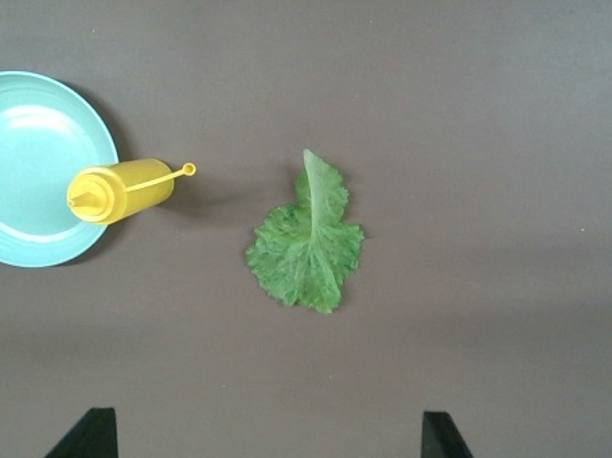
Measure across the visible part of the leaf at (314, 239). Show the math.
True span ~ 14.0 cm
Edge pixels: (278, 298), (346, 189)
Span in pixels = sqrt((346 - 278)**2 + (298 - 189)**2) = 128 px
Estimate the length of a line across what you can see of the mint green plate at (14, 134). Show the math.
True span ~ 19.7 cm
Edge pixels: (2, 260), (35, 74)
Span in pixels = sqrt((35 - 2)**2 + (260 - 74)**2) = 189 px
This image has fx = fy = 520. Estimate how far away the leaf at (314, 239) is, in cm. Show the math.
Distance = focal length * true span / span in pixels = 520 * 14.0 / 128 = 56.9 cm
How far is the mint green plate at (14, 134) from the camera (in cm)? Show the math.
Distance = focal length * true span / span in pixels = 520 * 19.7 / 189 = 54.2 cm
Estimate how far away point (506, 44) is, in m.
0.516
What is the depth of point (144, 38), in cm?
52.1
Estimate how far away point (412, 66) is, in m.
0.522
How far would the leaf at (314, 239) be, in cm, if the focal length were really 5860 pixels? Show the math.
Distance = focal length * true span / span in pixels = 5860 * 14.0 / 128 = 640.9 cm
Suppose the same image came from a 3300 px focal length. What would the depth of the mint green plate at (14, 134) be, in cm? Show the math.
Distance = focal length * true span / span in pixels = 3300 * 19.7 / 189 = 344.0 cm
